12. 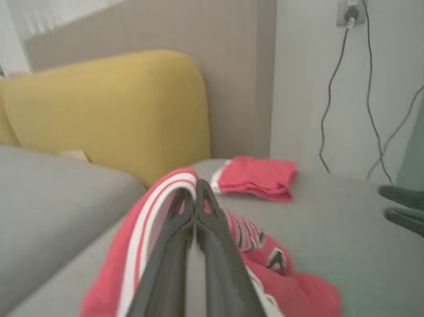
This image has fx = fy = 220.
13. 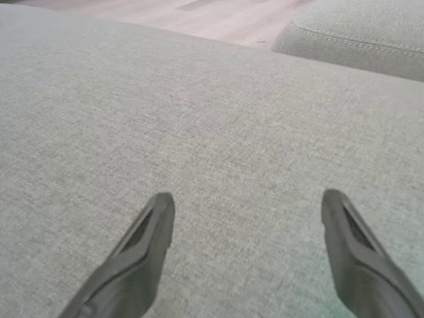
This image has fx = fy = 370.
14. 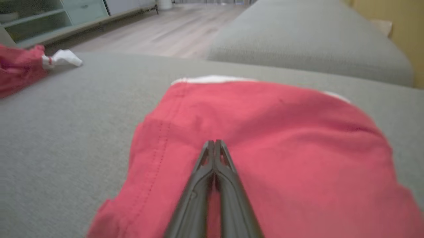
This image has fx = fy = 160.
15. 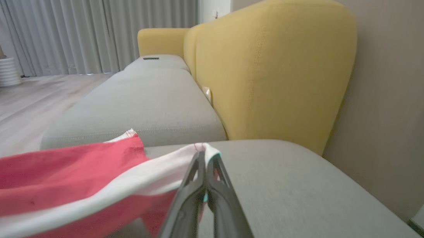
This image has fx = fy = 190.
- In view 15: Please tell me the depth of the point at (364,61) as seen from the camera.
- Close to 0.52 meters.
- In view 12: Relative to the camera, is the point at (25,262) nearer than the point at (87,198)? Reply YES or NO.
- YES.
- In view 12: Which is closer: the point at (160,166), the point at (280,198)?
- The point at (280,198) is in front.
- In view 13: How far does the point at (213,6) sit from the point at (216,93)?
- Roughly 1.75 meters.
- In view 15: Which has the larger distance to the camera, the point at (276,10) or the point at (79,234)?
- The point at (276,10) is the more distant one.
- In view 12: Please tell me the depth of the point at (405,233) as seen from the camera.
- That's 0.37 meters.
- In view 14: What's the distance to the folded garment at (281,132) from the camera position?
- Estimated at 0.11 meters.
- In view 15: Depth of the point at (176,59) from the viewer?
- The point at (176,59) sits about 2.10 meters away.
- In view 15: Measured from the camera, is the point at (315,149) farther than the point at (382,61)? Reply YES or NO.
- YES.
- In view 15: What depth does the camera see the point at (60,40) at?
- 3.16 meters, roughly.
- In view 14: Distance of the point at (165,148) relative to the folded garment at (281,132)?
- Around 0.08 meters.
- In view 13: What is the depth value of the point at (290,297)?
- The point at (290,297) sits about 0.10 meters away.
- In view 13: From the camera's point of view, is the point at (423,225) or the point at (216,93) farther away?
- I think the point at (216,93).
